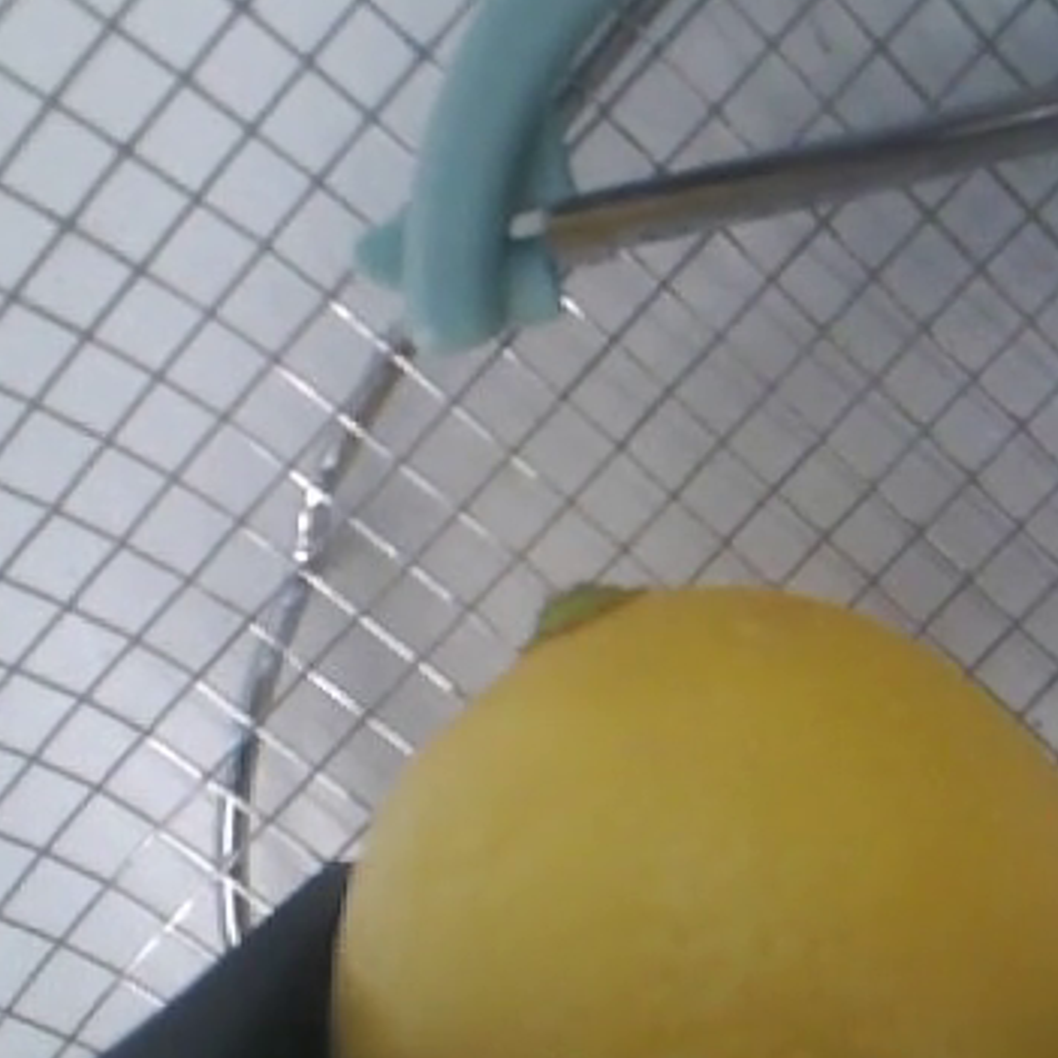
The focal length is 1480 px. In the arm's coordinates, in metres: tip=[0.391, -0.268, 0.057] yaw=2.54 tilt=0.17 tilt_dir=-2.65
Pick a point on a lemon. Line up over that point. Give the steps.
Lemon: at (749, 972)
Where the gripper would land: (750, 966)
Gap right in the image ≈ -0.003 m
Gap up in the image ≈ 0.019 m
Image right, in the arm's axes = (cos(yaw), sin(yaw)) = (cos(2.54), sin(2.54)) = (-0.824, 0.566)
Image up, in the arm's axes = (-sin(yaw), cos(yaw)) = (-0.566, -0.824)
Move = gap right * image right + gap up * image up = -0.003 * (-0.824, 0.566) + 0.019 * (-0.566, -0.824) = (-0.008, -0.017) m
Target = tip + move = (0.391, -0.268) + (-0.008, -0.017) = (0.383, -0.285) m
Length of the move = sqrt((-0.008)^2 + (-0.017)^2) = 0.019 m
Lined up before the move (within 0.02 m)? 0.019 < 0.02, so yes
